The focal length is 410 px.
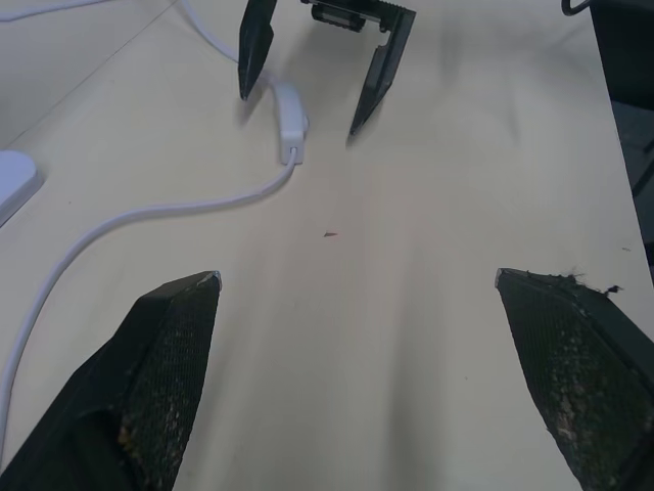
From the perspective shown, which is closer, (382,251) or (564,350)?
(564,350)

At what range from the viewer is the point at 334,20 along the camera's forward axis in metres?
0.254

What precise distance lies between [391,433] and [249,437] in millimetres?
57

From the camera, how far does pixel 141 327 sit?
68 mm

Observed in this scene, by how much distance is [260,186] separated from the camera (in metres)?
0.240

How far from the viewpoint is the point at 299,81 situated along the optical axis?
0.295 m

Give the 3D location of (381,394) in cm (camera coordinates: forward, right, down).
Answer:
(17.2, 2.3, 6.3)

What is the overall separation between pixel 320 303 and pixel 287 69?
19.6 cm

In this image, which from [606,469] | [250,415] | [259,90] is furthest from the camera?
[259,90]

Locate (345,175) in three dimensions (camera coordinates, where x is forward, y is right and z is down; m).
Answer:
(0.245, 0.011, -0.043)

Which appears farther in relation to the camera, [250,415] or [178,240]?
[178,240]

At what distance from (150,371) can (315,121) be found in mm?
234

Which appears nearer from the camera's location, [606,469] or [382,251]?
[606,469]

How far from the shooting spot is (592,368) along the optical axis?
0.067 meters

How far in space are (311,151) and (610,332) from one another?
212 mm

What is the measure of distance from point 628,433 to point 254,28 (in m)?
0.254

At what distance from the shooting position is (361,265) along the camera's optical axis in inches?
8.25

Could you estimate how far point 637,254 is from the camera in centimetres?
21.9

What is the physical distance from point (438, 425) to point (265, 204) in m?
0.144

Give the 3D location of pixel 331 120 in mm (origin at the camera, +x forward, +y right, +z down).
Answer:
(272, 3, -86)

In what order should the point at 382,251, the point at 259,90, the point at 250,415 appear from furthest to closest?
the point at 259,90 > the point at 382,251 > the point at 250,415

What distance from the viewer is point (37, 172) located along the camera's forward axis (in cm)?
24.2

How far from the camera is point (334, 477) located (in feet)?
0.505
